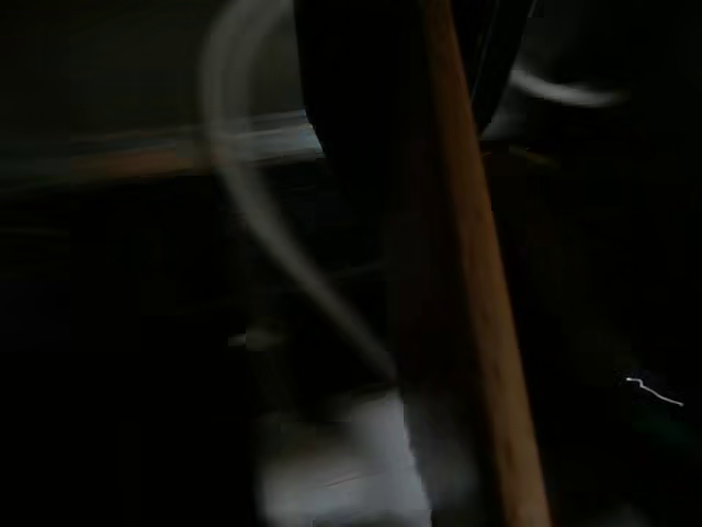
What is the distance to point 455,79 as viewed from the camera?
0.161ft

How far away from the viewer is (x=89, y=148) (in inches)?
11.20

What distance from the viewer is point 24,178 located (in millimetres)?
282

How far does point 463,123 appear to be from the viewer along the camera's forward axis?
0.162 feet

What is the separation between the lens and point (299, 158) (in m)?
0.319

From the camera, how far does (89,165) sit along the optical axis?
28.9 cm
